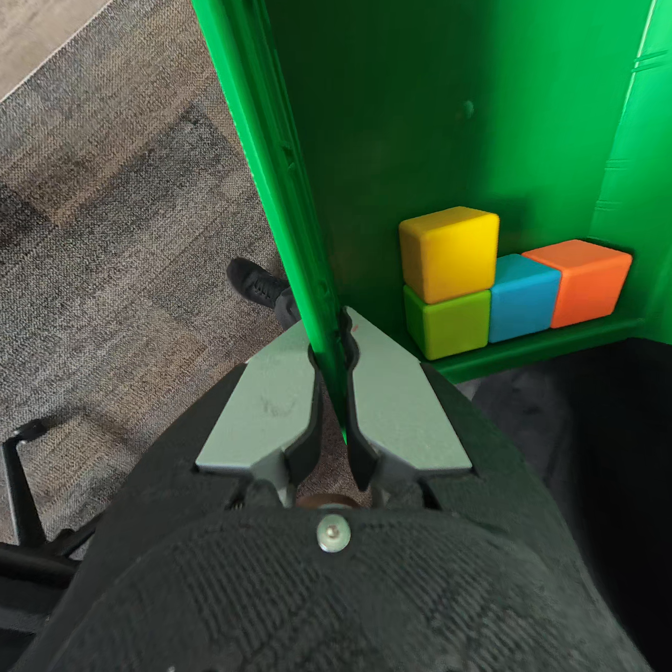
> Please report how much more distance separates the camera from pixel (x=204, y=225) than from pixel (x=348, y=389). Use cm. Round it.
78 cm.
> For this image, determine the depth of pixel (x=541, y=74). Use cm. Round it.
14 cm.
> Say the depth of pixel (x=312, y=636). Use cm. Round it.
4 cm.
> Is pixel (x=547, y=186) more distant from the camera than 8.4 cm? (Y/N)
Y.
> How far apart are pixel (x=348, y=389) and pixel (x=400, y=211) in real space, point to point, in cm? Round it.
12 cm.
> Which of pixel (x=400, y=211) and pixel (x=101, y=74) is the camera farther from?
Pixel (x=101, y=74).
